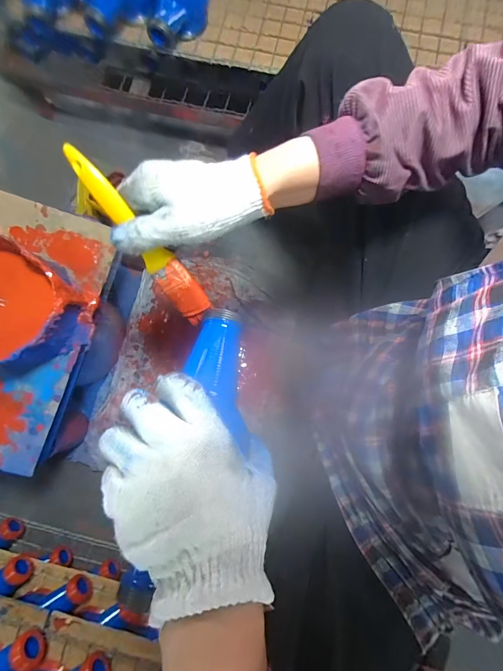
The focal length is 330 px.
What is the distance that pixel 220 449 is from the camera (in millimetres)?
203

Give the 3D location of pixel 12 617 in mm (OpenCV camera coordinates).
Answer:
(-339, 399, 471)

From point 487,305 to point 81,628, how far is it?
2.122ft

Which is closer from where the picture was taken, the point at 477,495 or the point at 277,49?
the point at 477,495

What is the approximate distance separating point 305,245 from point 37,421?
59.1cm

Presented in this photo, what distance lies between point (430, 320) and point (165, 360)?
1.779 ft

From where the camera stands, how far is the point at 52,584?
56.6cm

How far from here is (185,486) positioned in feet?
0.628

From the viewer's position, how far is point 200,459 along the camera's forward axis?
0.647ft

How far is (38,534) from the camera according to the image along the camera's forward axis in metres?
0.670

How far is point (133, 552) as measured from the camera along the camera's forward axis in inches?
7.27

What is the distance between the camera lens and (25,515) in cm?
67.6

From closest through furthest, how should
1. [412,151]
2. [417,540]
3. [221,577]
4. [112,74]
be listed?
[221,577] → [412,151] → [417,540] → [112,74]

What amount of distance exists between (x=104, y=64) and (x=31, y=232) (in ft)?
1.464

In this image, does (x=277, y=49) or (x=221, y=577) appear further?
(x=277, y=49)

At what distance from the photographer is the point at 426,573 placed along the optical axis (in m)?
0.308

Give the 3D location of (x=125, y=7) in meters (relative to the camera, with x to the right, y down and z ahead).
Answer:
(-0.213, -0.556, 0.561)

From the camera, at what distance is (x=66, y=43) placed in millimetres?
633

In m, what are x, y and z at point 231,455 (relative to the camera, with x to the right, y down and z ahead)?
(-0.012, 0.075, 0.206)

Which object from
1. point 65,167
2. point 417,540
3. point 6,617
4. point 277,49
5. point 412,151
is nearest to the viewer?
point 412,151

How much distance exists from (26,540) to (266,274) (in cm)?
73.0

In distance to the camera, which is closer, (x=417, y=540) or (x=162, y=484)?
(x=162, y=484)

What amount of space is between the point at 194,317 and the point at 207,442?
0.150m
